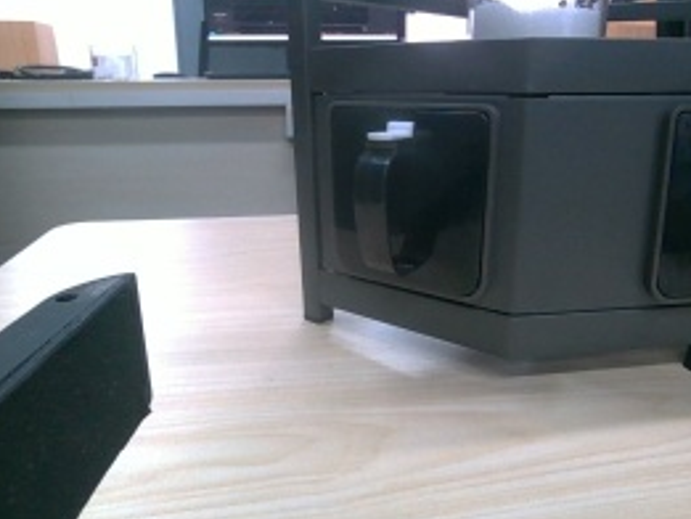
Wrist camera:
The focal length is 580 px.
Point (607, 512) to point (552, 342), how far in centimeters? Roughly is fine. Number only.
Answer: 7
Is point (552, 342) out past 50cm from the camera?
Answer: no
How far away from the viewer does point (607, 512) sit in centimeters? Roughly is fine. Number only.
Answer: 15
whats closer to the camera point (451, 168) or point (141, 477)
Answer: point (141, 477)
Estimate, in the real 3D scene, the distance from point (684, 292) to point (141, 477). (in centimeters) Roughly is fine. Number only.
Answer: 20
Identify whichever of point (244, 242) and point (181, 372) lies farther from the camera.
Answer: point (244, 242)
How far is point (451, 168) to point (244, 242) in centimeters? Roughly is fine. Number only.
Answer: 26
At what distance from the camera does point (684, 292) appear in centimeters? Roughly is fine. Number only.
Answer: 21
